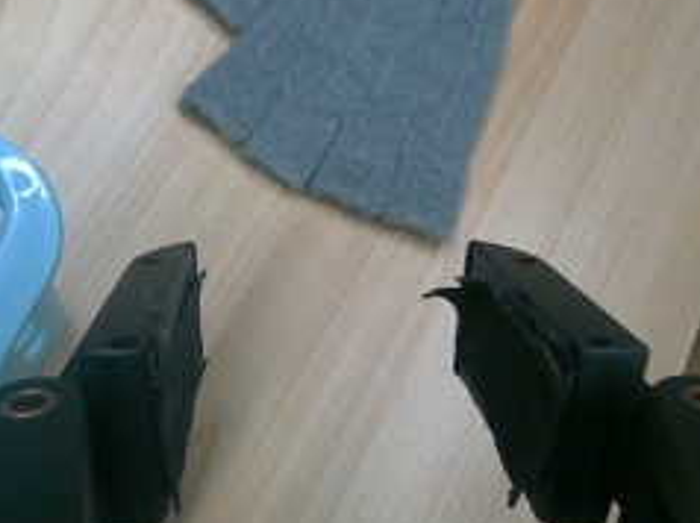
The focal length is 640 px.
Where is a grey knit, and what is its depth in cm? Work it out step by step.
Position in the image: (345, 92)
Edges: (247, 31), (483, 113)
Apparent size = √((483 - 247)² + (113 - 31)²) = 250 px
Actual size ≈ 8.5 cm
Depth = focal length · actual size / apparent size = 640 · 8.5 / 250 = 21.8 cm
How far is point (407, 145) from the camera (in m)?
0.210
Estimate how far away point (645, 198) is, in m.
0.224
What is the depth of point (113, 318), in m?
0.088
